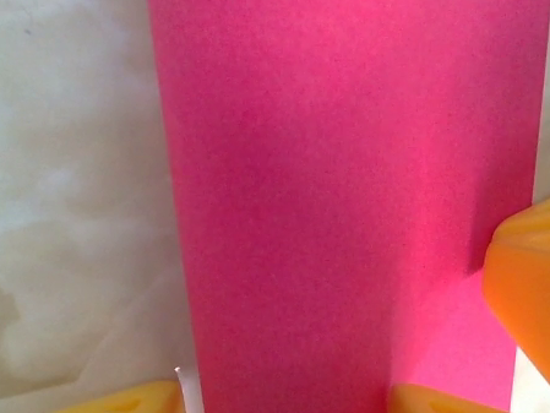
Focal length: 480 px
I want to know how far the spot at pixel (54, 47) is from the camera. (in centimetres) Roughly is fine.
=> roughly 7 centimetres
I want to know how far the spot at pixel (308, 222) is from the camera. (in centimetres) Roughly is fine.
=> roughly 8 centimetres
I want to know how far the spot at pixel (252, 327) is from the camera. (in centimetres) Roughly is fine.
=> roughly 9 centimetres
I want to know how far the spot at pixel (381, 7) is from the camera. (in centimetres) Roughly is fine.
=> roughly 8 centimetres
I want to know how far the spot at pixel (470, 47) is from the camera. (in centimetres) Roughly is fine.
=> roughly 10 centimetres
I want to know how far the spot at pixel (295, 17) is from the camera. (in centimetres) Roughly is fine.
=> roughly 8 centimetres
